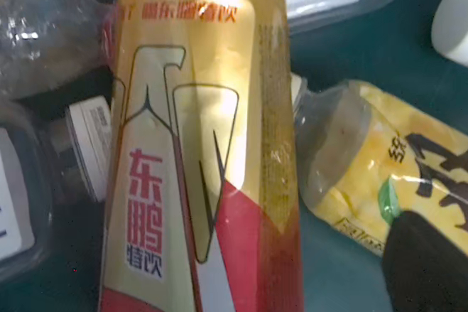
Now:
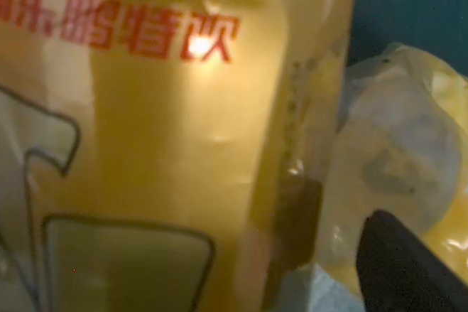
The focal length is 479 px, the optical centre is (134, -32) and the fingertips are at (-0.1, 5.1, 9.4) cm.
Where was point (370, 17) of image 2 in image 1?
[328, 69]
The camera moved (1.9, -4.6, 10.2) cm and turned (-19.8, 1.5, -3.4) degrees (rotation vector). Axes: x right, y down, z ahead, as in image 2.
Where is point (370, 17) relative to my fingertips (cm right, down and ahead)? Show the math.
Same point in image 1: (328, 69)
Lens distortion: small, but non-square pixels can throw off triangulation
Depth: about 16.1 cm
Right of the camera: about 8.0 cm
Down from the camera: about 1.5 cm
From the fingertips = (right, down, depth) - fingertips = (8.0, 1.5, 16.1) - (-0.1, 5.1, 9.4) = (8.1, -3.6, 6.7) cm
Would closing now pinch that exact spot? no
